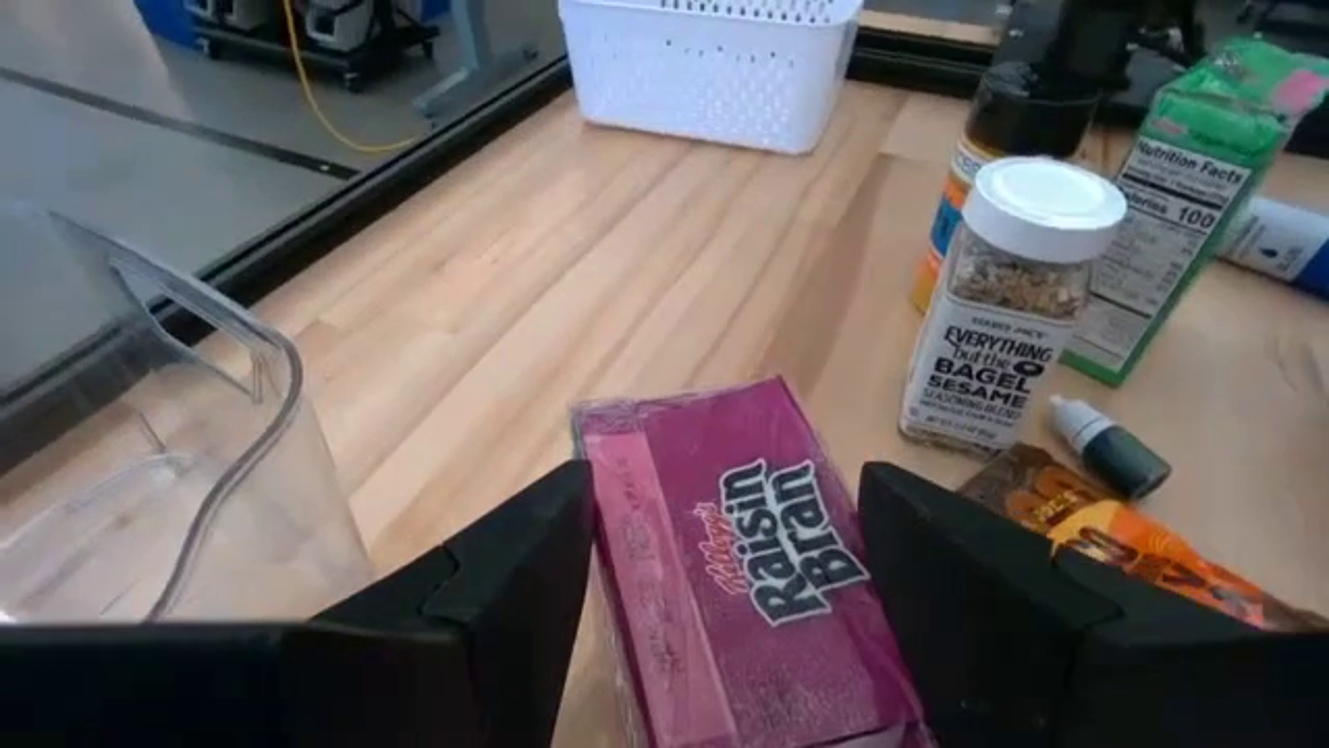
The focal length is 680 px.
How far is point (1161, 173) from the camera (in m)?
0.239
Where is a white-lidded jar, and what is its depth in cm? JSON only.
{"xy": [1045, 208], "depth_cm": 20.0}
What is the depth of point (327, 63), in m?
2.551
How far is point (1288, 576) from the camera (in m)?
0.230
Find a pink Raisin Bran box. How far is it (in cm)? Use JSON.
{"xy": [758, 651], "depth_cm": 9.3}
